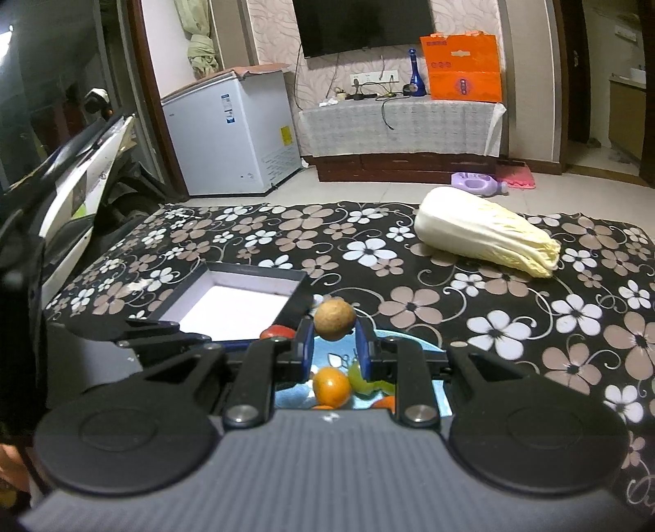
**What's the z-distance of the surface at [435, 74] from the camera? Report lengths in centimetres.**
135.6 centimetres, roughly.

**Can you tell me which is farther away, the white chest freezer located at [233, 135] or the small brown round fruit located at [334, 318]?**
That would be the white chest freezer.

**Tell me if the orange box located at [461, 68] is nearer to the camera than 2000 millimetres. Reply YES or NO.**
YES

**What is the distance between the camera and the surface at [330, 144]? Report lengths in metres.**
1.825 metres or so.

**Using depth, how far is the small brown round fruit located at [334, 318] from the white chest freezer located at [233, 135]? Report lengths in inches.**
My estimate is 76.2 inches.

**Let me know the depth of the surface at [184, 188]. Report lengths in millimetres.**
About 2223 millimetres.

